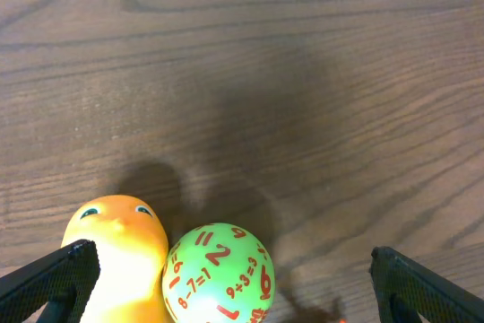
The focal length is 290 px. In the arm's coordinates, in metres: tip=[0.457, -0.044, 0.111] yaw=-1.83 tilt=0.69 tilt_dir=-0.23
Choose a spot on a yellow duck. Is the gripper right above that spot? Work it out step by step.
Yellow duck: pixel (116, 221)
Spot straight below the gripper: (235, 256)
Gap right in the picture ≈ -0.065 m
Gap up in the picture ≈ 0.018 m
Picture right, in the arm's axes = (cos(yaw), sin(yaw)) = (cos(-1.83), sin(-1.83)) = (-0.256, -0.967)
Picture up, in the arm's axes = (-sin(yaw), cos(yaw)) = (0.967, -0.256)
Move = gap right × picture right + gap up × picture up = -0.065 × (-0.256, -0.967) + 0.018 × (0.967, -0.256) = (0.034, 0.058) m
New position = tip + move = (0.457, -0.044) + (0.034, 0.058) = (0.491, 0.014) m
Length of the move = √(0.034² + 0.058²) = 0.067 m
Lined up (within 0.02 m)? 0.067 ≥ 0.02, so no
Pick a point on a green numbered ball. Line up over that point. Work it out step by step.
Green numbered ball: pixel (218, 269)
Spot straight below the gripper: (235, 256)
Gap right in the picture ≈ -0.009 m
Gap up in the picture ≈ -0.006 m
Picture right, in the arm's axes = (cos(yaw), sin(yaw)) = (cos(-1.83), sin(-1.83)) = (-0.256, -0.967)
Picture up, in the arm's axes = (-sin(yaw), cos(yaw)) = (0.967, -0.256)
Move = gap right × picture right + gap up × picture up = -0.009 × (-0.256, -0.967) + (-0.006) × (0.967, -0.256) = (-0.003, 0.010) m
New position = tip + move = (0.457, -0.044) + (-0.003, 0.010) = (0.454, -0.034) m
Length of the move = √((-0.003)² + 0.010²) = 0.010 m
Lined up before moving (within 0.02 m)? 0.010 < 0.02, so yes
